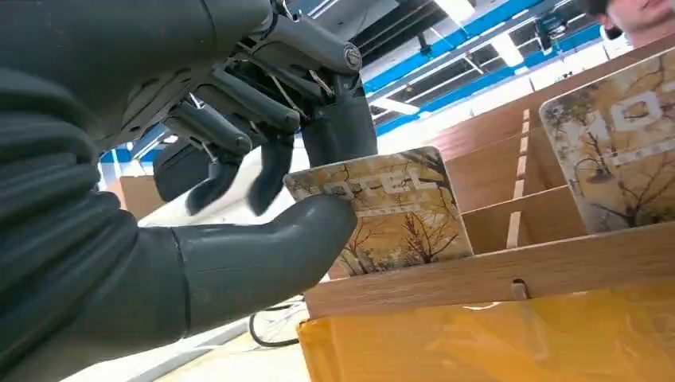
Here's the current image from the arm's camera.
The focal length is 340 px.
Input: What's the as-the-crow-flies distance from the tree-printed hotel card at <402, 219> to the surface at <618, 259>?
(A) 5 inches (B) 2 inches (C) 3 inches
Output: B
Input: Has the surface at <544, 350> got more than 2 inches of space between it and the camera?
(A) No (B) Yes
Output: B
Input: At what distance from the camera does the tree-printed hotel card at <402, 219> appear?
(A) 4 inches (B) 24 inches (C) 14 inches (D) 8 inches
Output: A
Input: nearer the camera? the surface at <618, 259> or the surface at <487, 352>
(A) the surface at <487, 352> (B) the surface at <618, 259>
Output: B
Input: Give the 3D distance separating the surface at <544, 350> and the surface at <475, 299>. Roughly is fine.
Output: 1 inch
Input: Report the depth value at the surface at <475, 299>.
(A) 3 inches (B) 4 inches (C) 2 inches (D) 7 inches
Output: B
